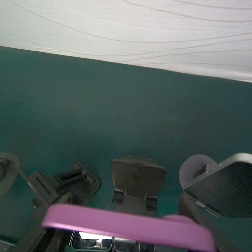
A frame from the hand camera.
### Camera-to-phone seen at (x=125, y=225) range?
I'd estimate 54 millimetres.

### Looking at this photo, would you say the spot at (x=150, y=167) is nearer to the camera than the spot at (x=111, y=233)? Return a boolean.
False

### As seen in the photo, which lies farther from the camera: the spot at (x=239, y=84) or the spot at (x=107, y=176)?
the spot at (x=239, y=84)

